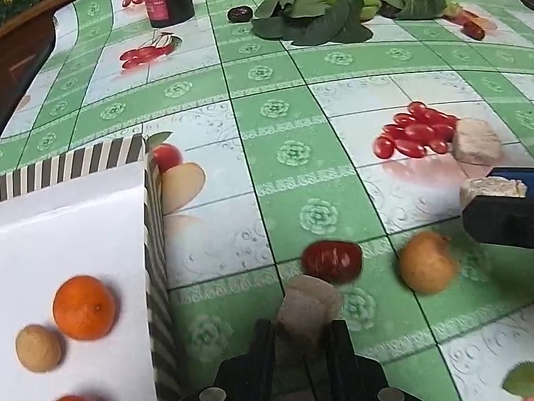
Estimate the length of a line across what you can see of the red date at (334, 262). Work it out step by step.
Physical size: about 2.7 cm
Edge pixels: (301, 262), (361, 262)
Size in pixels = 361 - 301 = 60 px
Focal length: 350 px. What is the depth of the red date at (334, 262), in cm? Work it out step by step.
Depth = focal length * physical size / size in pixels = 350 * 2.7 / 60 = 15.8 cm
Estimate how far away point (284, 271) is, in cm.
16.8
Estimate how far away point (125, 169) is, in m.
0.181
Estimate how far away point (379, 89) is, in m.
0.244
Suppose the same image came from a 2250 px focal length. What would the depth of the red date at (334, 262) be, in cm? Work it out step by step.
Depth = focal length * physical size / size in pixels = 2250 * 2.7 / 60 = 101.2 cm
